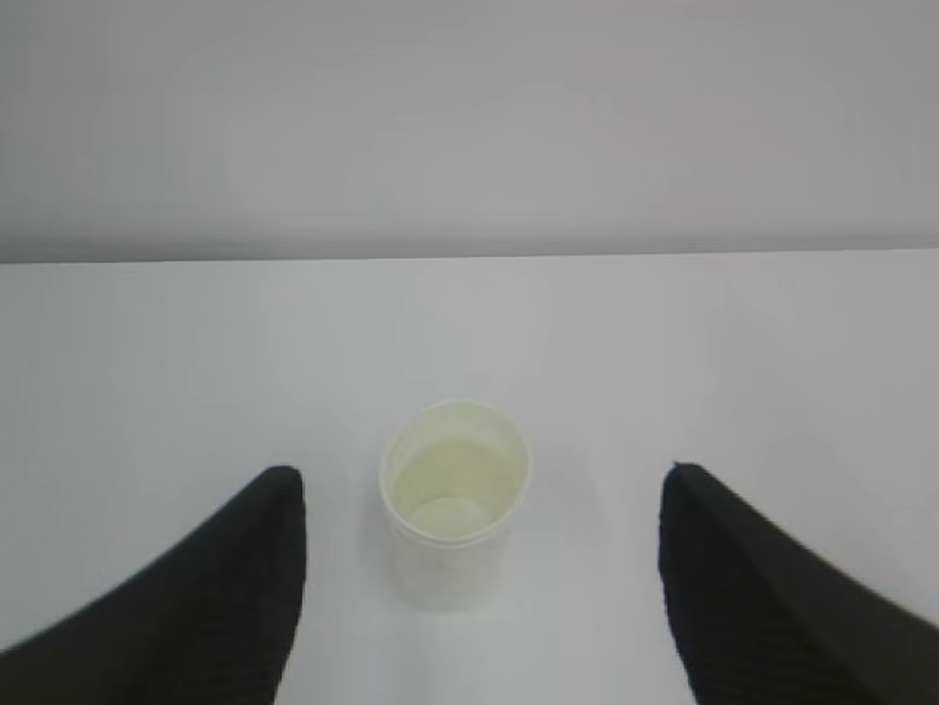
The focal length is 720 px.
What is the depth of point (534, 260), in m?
0.576
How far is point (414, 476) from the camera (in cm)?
36.2
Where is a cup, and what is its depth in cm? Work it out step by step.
Location: (458, 469)
Edge pixels: (413, 602), (478, 403)
Span in the image = √((478 − 413)² + (602 − 403)²) = 209 px
Physical span ≈ 10.7 cm
Distance = focal length × physical span ÷ span in the image = 720 × 10.7 ÷ 209 = 36.9 cm
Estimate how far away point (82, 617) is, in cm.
7.7
